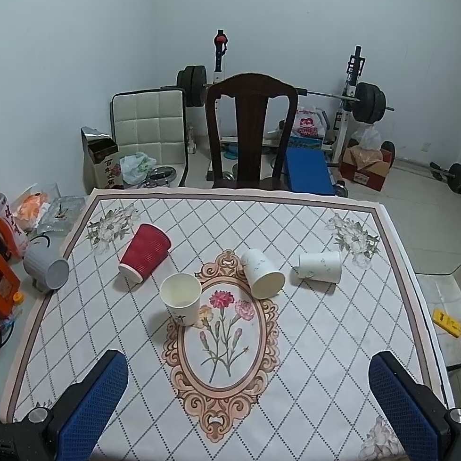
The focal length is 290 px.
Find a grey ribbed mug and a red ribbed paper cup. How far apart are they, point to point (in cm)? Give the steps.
Grey ribbed mug: at (46, 268), depth ≈ 50.5 cm
Red ribbed paper cup: at (145, 253), depth ≈ 56.1 cm
Difference across the image ≈ 21.9 cm
Depth difference = 56.1 - 50.5 = 5.6 cm
Distance = √(difference across the image² + depth difference²) = √(21.9² + 5.6²) = 22.6 cm
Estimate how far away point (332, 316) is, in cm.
55.6
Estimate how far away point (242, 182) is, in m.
1.387
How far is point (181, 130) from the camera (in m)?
1.316
